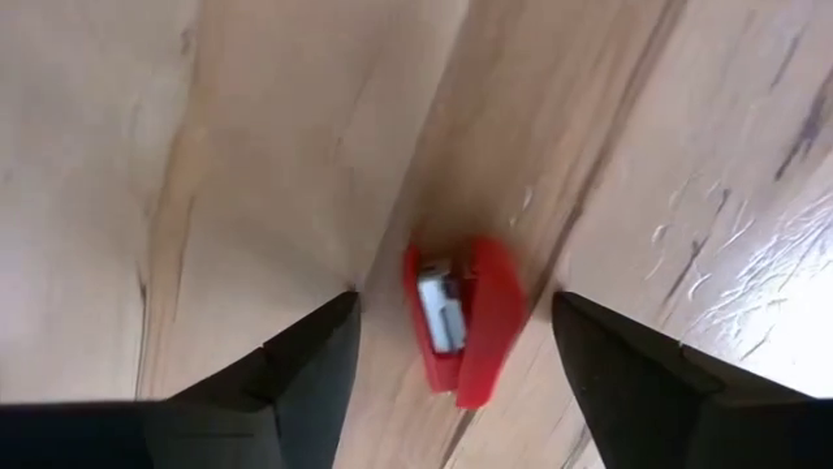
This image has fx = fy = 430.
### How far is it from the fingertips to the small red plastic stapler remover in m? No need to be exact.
About 0.01 m.

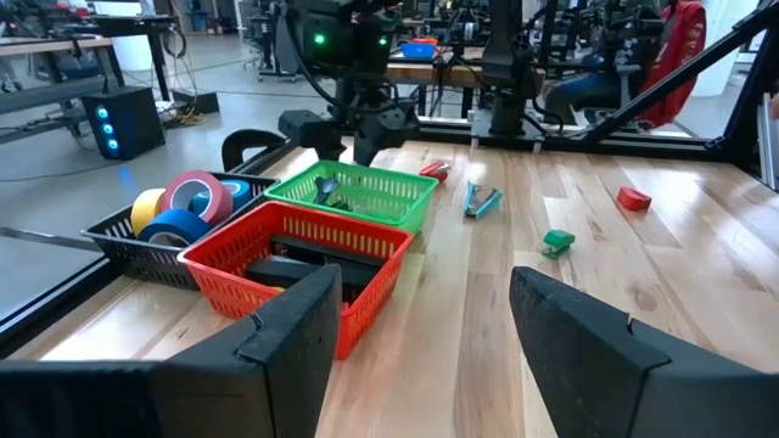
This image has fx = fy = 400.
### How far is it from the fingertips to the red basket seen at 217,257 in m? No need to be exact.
About 0.27 m.

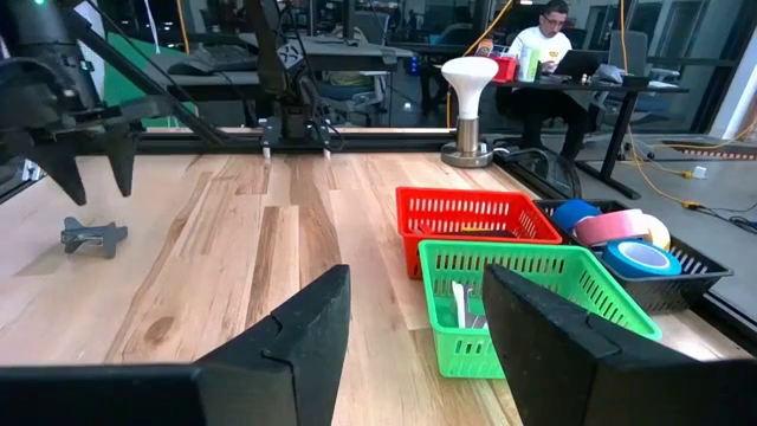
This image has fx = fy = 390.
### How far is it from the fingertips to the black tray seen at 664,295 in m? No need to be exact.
About 0.33 m.

